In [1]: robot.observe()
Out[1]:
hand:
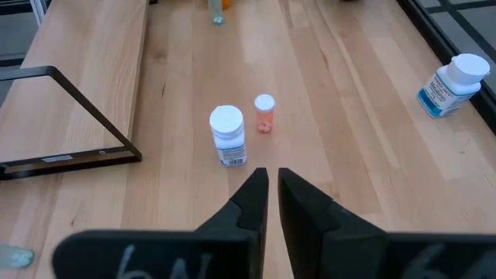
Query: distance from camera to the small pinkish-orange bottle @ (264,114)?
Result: approx. 33.2 cm
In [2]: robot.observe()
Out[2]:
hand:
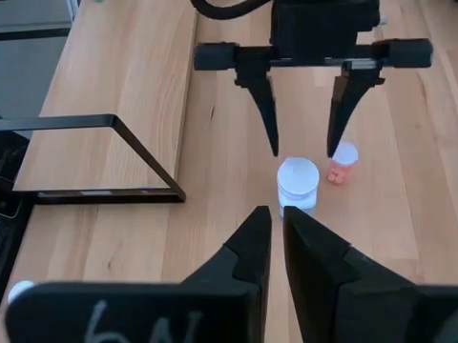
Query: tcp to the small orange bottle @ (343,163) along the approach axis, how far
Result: approx. 20.3 cm
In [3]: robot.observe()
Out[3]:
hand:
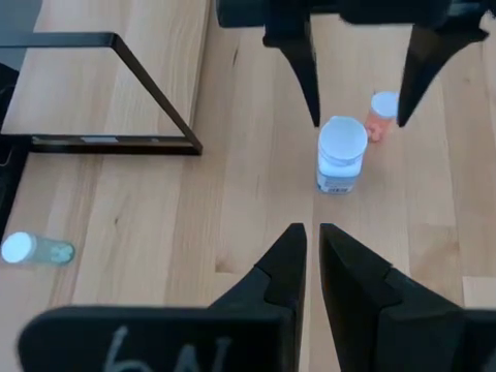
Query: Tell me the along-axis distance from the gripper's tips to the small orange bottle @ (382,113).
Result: approx. 20.8 cm
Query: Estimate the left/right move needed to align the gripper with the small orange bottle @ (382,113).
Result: right: 8.1 cm
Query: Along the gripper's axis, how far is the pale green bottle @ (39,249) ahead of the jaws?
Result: approx. 15.8 cm
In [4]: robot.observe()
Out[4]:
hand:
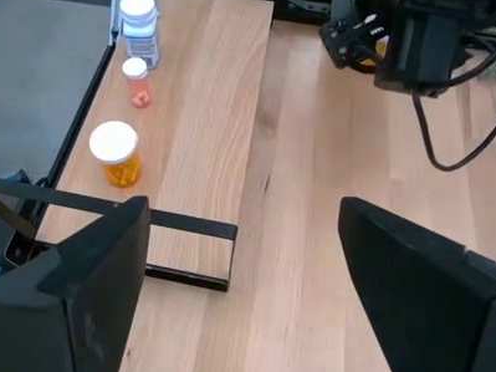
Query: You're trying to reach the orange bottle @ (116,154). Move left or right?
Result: left
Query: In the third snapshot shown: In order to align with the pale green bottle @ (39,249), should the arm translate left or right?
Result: left
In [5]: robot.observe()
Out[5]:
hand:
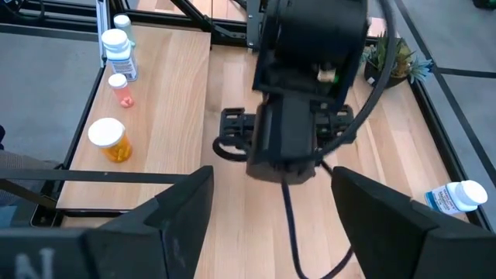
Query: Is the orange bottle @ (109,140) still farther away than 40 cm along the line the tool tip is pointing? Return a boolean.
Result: false
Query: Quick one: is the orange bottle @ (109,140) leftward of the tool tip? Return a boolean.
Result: true
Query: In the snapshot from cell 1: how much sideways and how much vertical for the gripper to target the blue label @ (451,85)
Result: right: 26.0 cm, up: 0.5 cm
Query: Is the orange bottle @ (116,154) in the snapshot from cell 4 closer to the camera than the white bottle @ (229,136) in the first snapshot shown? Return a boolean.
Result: false
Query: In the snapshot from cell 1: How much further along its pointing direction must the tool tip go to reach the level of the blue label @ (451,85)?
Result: approx. 23.9 cm
